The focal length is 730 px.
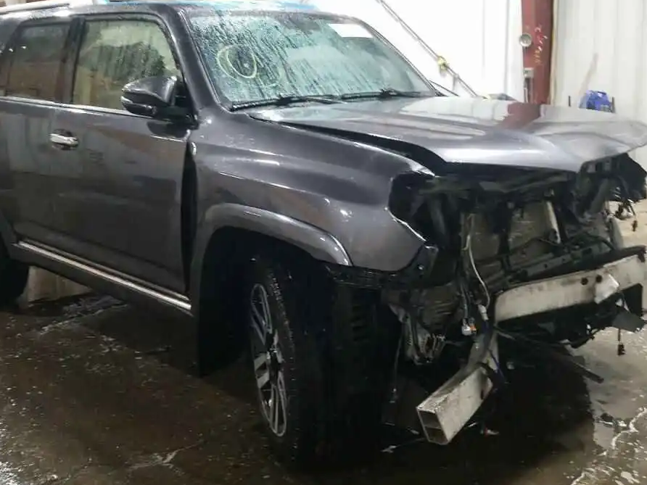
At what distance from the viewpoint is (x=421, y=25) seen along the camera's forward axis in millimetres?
8988

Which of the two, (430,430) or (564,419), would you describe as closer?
(430,430)

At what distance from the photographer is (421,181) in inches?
88.2

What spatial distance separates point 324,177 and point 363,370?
2.12 ft

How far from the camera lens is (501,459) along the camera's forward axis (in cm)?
273

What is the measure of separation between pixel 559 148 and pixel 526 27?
6.09 metres

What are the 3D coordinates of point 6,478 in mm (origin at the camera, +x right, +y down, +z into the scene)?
(-1149, 857, 2657)

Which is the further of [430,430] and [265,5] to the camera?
[265,5]

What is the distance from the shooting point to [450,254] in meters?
2.30

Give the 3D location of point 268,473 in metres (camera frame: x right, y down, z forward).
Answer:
(-0.20, 0.82, 2.66)

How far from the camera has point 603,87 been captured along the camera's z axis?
7.83 meters

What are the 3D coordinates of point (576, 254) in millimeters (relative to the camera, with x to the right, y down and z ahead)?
(945, 44, 2798)

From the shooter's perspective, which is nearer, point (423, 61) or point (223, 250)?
point (223, 250)

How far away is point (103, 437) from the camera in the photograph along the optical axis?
294 centimetres

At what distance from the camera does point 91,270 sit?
3.44 m

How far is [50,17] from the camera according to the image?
12.2 feet

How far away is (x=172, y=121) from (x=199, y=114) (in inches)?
5.3

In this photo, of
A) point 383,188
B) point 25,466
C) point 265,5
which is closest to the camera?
point 383,188

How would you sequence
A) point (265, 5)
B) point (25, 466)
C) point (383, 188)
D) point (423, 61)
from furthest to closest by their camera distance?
point (423, 61) → point (265, 5) → point (25, 466) → point (383, 188)

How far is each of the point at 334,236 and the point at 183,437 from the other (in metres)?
1.20

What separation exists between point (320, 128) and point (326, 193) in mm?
291

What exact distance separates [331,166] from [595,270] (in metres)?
1.10

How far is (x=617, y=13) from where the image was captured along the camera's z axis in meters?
7.55
